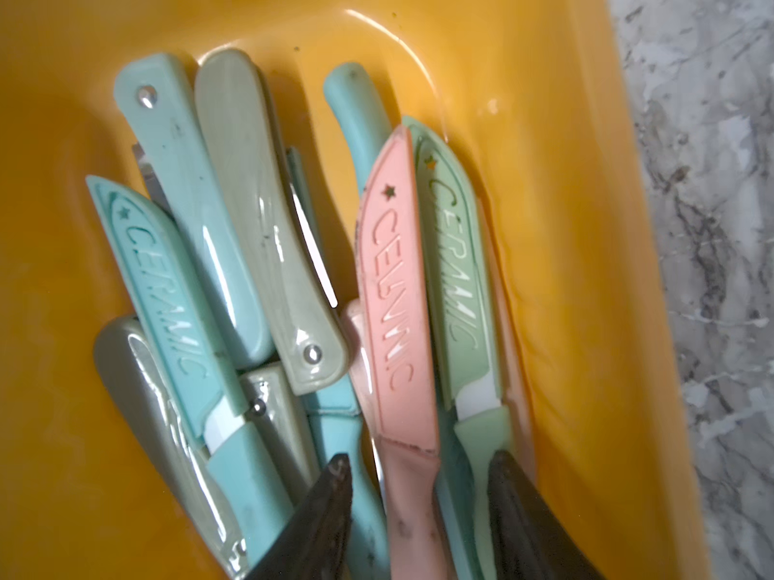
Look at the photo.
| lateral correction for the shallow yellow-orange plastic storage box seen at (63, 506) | Left 102 millimeters. |
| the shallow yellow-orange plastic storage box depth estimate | 94 millimeters. |
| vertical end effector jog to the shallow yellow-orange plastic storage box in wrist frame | Down 7 millimeters. |
